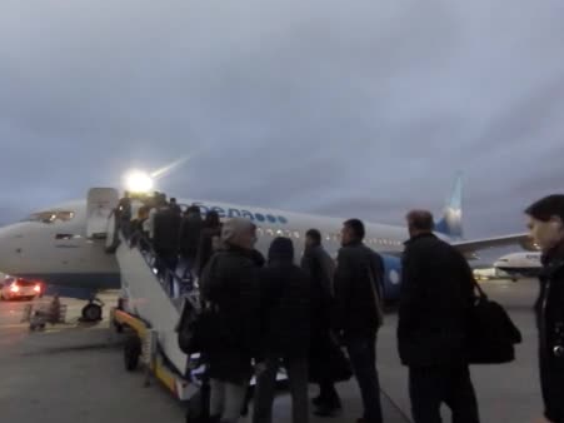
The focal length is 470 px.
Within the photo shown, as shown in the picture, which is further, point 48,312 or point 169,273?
point 48,312

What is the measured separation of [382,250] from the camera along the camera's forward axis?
20.4 m

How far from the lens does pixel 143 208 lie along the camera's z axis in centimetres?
826

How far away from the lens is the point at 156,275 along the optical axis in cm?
624

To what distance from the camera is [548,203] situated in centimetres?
232

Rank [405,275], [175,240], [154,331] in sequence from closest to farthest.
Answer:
[405,275] < [154,331] < [175,240]

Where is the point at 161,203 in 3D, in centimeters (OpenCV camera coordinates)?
(-219, -14, 834)

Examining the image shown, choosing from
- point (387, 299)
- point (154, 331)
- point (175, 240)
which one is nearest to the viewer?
point (154, 331)

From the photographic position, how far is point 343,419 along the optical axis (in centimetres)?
472

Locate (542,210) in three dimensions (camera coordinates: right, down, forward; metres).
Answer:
(1.24, 0.00, 2.32)

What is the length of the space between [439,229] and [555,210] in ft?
93.8

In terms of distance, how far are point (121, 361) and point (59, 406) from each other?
261cm

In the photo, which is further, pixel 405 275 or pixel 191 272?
pixel 191 272

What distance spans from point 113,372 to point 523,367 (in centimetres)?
612

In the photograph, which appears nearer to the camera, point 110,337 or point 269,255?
point 269,255

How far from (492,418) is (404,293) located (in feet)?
7.63

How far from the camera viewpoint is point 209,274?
11.0ft

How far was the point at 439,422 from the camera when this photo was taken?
3.44 m

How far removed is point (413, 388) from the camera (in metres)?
3.52

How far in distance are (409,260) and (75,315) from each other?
1483 centimetres

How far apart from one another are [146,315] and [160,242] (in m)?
1.15

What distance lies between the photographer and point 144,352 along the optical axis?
19.9ft

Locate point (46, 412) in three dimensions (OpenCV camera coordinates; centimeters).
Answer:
(-247, 211, 473)
